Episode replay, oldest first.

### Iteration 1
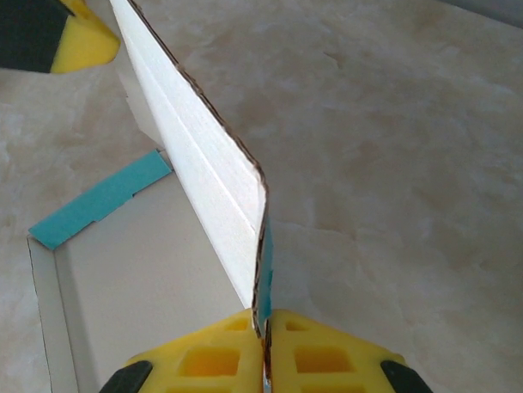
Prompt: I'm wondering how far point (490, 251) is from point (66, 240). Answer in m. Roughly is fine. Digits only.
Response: 0.34

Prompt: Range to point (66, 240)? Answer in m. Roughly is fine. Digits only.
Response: 0.30

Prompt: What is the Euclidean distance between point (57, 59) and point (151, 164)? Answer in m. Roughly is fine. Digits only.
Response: 0.12


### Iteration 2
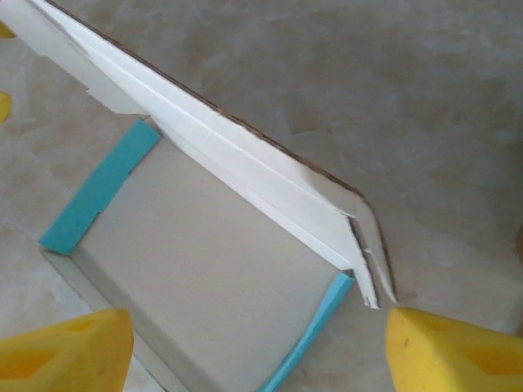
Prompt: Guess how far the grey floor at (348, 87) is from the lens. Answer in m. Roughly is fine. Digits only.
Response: 0.28

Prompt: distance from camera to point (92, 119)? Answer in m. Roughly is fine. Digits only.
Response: 0.33


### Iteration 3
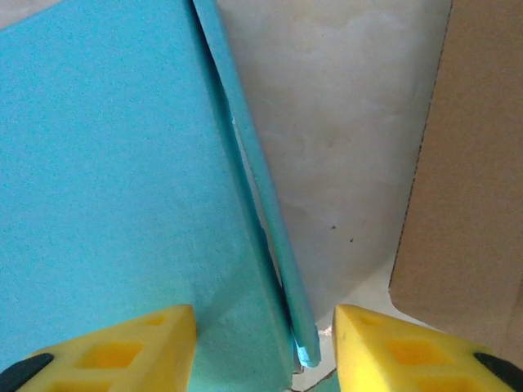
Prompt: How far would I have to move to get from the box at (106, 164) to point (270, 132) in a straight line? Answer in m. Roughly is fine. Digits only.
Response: 0.06

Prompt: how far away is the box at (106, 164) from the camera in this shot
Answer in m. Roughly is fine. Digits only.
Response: 0.11


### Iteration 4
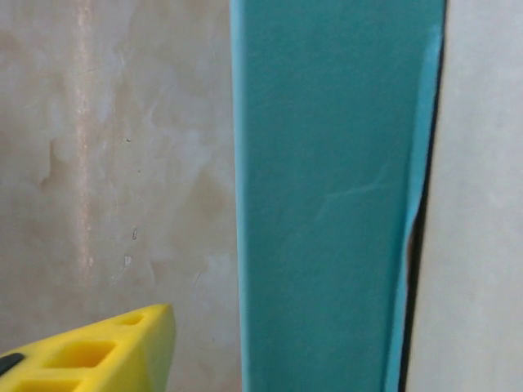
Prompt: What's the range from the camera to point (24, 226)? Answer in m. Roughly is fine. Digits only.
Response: 0.17


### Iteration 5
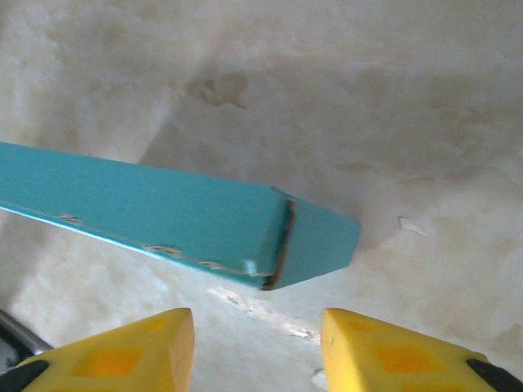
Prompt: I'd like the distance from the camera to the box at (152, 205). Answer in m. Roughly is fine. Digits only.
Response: 0.11

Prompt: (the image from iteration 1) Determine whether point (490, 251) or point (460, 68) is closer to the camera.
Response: point (490, 251)

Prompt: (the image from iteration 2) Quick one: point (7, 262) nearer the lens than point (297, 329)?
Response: nope

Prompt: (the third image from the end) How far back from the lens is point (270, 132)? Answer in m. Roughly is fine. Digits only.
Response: 0.12

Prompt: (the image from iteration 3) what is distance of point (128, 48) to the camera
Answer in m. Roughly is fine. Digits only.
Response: 0.10

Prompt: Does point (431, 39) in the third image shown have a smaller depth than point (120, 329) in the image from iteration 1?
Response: yep

